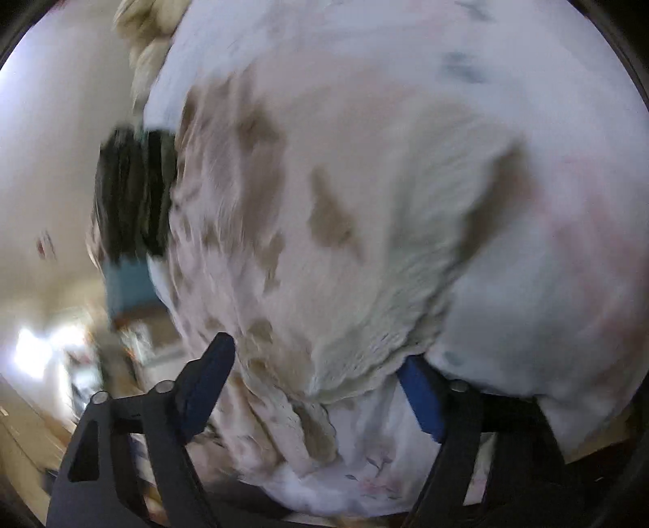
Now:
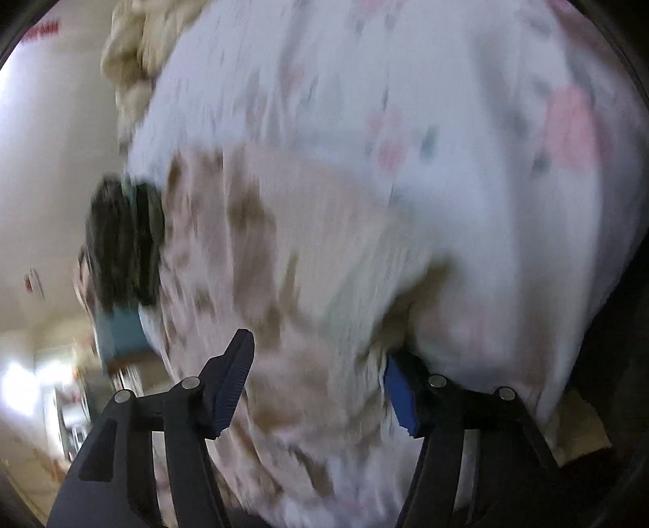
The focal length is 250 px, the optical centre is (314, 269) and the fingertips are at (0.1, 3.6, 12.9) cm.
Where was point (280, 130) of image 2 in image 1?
[306, 31]
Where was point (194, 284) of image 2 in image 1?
[202, 218]
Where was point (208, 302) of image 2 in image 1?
[215, 234]
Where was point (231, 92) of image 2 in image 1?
[255, 12]
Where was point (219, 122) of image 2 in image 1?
[238, 44]
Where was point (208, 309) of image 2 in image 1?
[215, 243]
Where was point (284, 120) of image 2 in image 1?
[312, 19]
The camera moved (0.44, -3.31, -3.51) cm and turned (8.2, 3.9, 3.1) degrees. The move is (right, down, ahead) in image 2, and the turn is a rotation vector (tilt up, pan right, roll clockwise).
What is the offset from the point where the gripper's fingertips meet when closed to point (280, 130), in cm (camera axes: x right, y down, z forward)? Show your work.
In image 1: (306, 31)
Lens distortion: too large to triangulate
Depth by eye ≈ 15.1 cm
Right of the camera ≈ -2.3 cm
Down from the camera ≈ -9.6 cm
From the fingertips = (right, down, depth) - fingertips = (-2.3, -9.6, 15.1) - (0.1, 3.6, 12.9) = (-2.4, -13.2, 2.2) cm
Between the fingers? no
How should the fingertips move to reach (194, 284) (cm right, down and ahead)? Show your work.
In image 1: (202, 218)
Lens distortion: too large to triangulate
Depth by eye ≈ 29.1 cm
Right of the camera ≈ -15.2 cm
Down from the camera ≈ 1.9 cm
From the fingertips = (right, down, depth) - fingertips = (-15.2, 1.9, 29.1) - (0.1, 3.6, 12.9) = (-15.3, -1.7, 16.2) cm
Between the fingers? no
